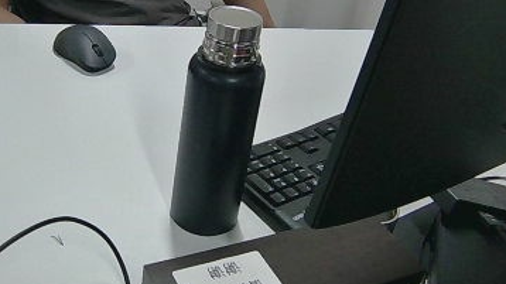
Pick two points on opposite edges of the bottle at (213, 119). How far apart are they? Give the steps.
Real size ≈ 6.7 cm
Opposite edges: (182, 115), (255, 126)
Size in the image = √((255 − 182)² + (126 − 115)²) = 74 px
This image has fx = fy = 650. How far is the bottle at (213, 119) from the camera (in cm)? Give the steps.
Distance = focal length × real size ÷ size in the image = 650 × 6.7 ÷ 74 = 58.9 cm
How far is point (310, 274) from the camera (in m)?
0.533
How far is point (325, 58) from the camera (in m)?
1.016
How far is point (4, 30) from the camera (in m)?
0.988
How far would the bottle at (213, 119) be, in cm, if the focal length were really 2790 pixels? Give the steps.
Distance = focal length × real size ÷ size in the image = 2790 × 6.7 ÷ 74 = 252.6 cm
